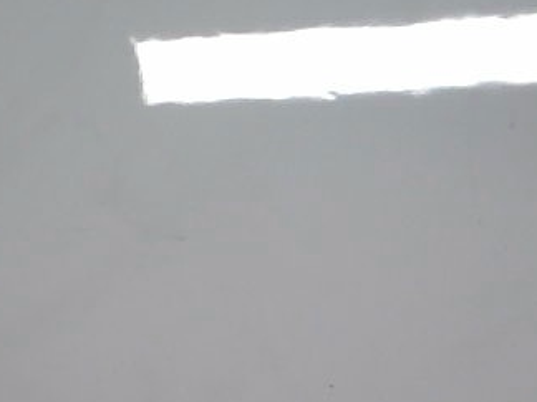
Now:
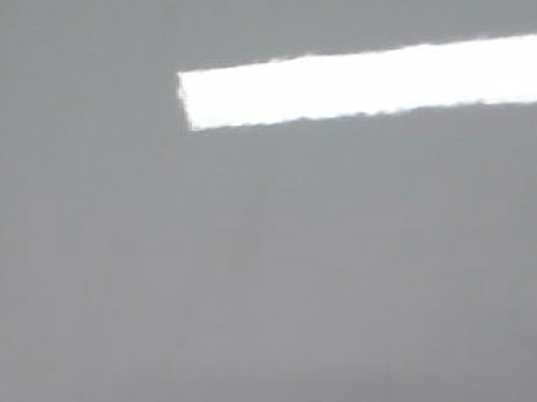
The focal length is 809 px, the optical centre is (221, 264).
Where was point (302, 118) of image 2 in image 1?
out of view
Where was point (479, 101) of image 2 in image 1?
out of view
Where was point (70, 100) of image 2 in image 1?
out of view
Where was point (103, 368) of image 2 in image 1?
out of view
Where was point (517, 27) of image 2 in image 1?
out of view
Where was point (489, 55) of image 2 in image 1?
out of view
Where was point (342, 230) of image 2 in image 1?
out of view
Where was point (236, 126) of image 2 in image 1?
out of view
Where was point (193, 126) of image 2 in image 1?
out of view
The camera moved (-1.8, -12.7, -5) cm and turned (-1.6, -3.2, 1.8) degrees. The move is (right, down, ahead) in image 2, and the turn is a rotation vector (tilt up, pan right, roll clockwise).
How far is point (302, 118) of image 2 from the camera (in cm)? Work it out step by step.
Same point in image 1: out of view, so can't triangulate
Depth ≈ 36.9 cm
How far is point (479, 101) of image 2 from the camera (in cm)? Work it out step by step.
Same point in image 1: out of view, so can't triangulate
Depth ≈ 35.8 cm
